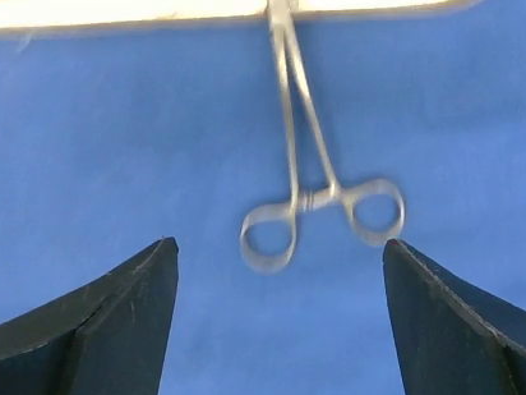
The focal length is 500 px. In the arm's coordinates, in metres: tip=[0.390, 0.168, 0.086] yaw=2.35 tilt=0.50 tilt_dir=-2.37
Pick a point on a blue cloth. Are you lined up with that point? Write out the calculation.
Blue cloth: at (28, 161)
Where the gripper would land: (281, 179)
Error right in the picture ≈ -0.101 m
Error up in the picture ≈ 0.010 m
Picture right, in the arm's axes = (cos(yaw), sin(yaw)) = (cos(2.35), sin(2.35)) = (-0.703, 0.711)
Picture up, in the arm's axes = (-sin(yaw), cos(yaw)) = (-0.711, -0.703)
Move = error right · picture right + error up · picture up = -0.101 · (-0.703, 0.711) + 0.010 · (-0.711, -0.703) = (0.064, -0.079) m
New position = tip + move = (0.390, 0.168) + (0.064, -0.079) = (0.454, 0.089) m
Length of the move = √(0.064² + (-0.079)²) = 0.102 m
Lined up (within 0.02 m)? 0.102 ≥ 0.02, so no
